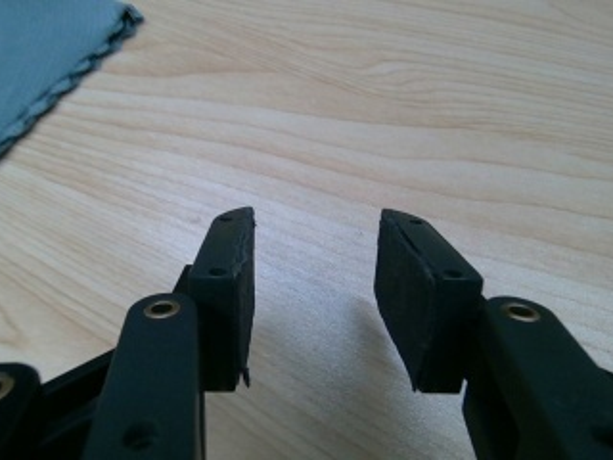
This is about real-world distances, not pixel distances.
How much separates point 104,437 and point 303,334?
2.79 inches

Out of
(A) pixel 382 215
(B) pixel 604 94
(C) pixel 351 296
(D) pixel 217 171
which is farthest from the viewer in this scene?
(B) pixel 604 94

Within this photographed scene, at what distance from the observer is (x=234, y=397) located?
0.10m

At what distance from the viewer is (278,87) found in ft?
0.55

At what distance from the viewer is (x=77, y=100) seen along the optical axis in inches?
6.49

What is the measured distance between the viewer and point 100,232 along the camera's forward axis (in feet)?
0.43

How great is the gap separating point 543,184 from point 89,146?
161 millimetres

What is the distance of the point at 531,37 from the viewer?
187 millimetres

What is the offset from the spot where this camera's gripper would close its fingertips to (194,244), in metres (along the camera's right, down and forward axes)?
(-0.037, -0.002, 0.016)

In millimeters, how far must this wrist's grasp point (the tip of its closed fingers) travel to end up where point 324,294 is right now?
14

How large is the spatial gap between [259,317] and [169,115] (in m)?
0.09

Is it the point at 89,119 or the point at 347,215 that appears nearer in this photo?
the point at 347,215

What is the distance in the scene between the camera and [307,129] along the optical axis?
0.511 feet

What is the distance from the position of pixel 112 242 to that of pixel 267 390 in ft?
0.22

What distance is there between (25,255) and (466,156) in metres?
0.15

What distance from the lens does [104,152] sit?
0.15 meters

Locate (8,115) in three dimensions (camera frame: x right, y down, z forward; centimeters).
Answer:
(-11.9, -4.6, 15.8)

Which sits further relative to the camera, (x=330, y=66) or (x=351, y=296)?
(x=330, y=66)

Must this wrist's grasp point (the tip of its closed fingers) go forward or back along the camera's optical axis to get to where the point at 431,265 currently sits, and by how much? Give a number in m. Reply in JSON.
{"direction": "back", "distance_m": 0.040}

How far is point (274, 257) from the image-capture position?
0.13 m

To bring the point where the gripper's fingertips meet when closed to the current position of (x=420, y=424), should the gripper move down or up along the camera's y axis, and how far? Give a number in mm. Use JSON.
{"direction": "down", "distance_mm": 41}

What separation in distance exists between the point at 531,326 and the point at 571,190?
97 mm

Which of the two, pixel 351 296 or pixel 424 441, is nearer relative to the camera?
pixel 424 441

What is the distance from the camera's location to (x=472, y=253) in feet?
0.42

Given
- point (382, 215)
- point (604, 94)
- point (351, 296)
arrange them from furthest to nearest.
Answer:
point (604, 94) → point (351, 296) → point (382, 215)

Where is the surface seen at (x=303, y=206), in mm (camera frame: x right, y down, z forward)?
(-1, -8, 137)

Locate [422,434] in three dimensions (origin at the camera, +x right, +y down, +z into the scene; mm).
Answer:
(28, 49, 101)
